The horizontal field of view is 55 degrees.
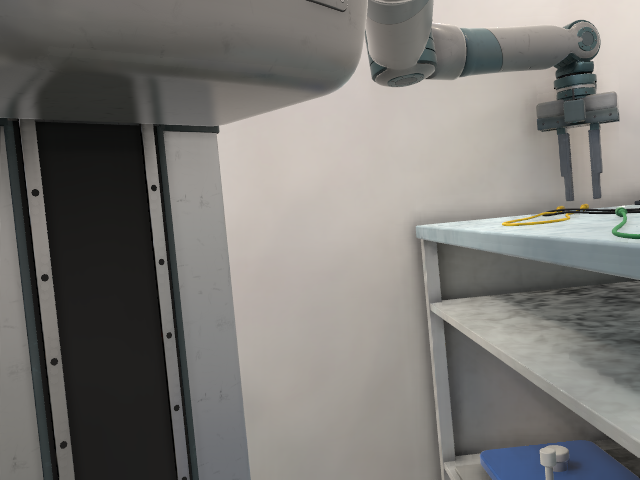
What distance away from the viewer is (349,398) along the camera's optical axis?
1.163 metres

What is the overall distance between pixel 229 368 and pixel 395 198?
2.223 ft

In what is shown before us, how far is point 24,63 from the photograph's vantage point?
0.279 metres

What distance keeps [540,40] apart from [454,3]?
208 mm

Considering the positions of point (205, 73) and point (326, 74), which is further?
point (326, 74)

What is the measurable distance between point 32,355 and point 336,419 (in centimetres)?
81.8

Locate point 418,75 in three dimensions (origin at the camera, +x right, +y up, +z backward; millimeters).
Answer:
(149, 249, -926)

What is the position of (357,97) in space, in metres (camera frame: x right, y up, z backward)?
(0.070, 0.266, -1.141)

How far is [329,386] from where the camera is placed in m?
1.161

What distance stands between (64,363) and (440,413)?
0.843 metres

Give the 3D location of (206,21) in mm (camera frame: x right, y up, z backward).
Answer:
(-57, 110, -307)

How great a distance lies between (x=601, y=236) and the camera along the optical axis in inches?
18.99

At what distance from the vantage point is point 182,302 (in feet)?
1.673

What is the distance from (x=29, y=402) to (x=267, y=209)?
0.747 m

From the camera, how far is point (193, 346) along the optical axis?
0.516m

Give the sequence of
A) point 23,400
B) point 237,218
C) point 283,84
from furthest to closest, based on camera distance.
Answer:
point 237,218
point 23,400
point 283,84

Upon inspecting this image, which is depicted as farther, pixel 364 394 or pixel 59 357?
pixel 364 394

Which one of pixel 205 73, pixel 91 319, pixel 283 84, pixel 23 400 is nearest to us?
pixel 205 73

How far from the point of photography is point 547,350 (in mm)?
714

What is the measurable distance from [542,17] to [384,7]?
607mm

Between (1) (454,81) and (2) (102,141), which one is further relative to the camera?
(1) (454,81)

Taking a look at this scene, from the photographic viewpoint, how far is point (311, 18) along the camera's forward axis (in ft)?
1.180

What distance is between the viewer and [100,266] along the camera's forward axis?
18.17 inches
